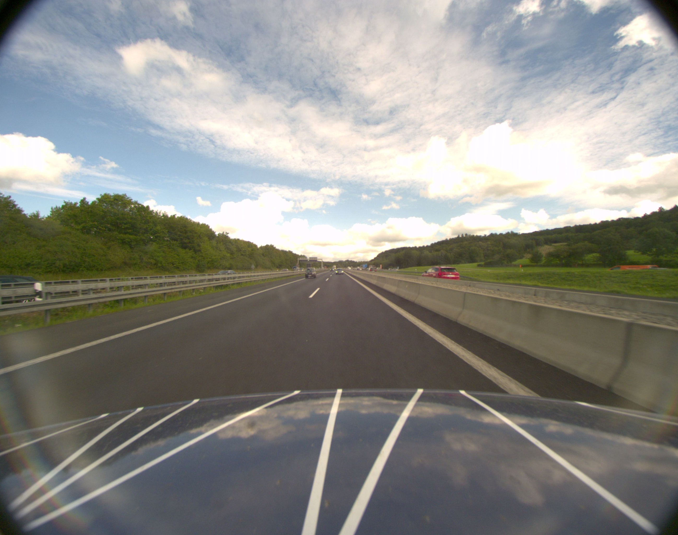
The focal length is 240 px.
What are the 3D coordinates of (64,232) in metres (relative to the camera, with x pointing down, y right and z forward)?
(-4.73, -37.16, 32.48)

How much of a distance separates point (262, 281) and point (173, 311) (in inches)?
809

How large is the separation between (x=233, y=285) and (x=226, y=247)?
5576 centimetres

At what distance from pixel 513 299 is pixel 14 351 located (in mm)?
12620

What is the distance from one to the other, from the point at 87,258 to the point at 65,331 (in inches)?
1326

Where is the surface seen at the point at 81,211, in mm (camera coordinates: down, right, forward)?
(-9973, -46320, 43223)

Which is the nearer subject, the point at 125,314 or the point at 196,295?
the point at 125,314

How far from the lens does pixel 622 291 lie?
1557 cm

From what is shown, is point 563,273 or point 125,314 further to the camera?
point 563,273

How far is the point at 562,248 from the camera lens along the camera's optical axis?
7917cm

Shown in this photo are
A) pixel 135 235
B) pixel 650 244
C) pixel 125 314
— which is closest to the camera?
pixel 125 314

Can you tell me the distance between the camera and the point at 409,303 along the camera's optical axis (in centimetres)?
1030

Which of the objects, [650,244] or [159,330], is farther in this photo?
[650,244]

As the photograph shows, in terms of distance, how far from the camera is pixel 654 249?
64916 mm

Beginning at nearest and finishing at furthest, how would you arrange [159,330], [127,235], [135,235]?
[159,330] → [127,235] → [135,235]

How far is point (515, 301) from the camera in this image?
677cm

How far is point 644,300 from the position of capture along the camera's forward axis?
12.4 meters

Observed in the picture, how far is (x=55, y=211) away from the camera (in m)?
41.0

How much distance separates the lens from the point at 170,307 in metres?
11.2

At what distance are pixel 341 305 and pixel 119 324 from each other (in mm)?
7882

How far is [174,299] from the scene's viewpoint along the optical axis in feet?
43.0

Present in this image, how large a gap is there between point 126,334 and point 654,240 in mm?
109689

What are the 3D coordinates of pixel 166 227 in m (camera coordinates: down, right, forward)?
(-8.15, -35.61, 49.43)
